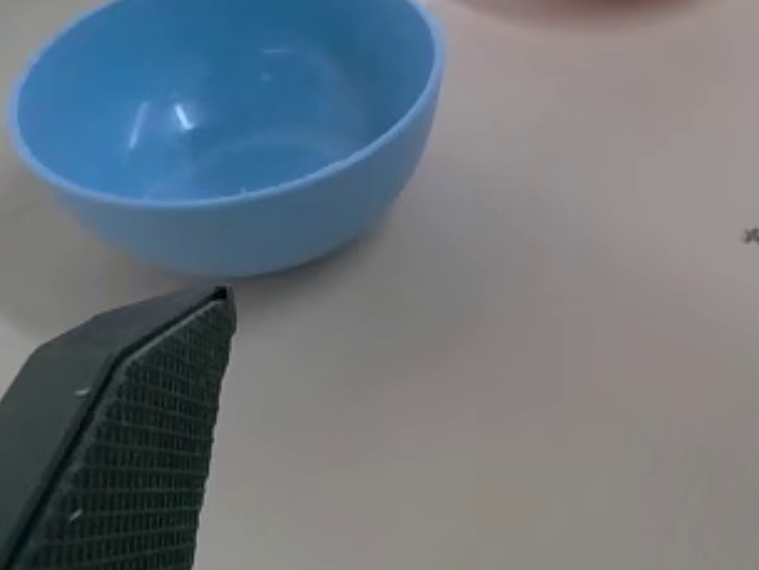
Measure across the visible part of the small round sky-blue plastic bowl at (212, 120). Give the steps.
Real size ≈ 11.9 cm
Opposite edges: (11, 120), (431, 120)
Size in pixels = 431 - 11 = 420 px
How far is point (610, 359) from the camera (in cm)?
27.0
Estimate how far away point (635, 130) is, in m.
0.346
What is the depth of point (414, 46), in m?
0.312
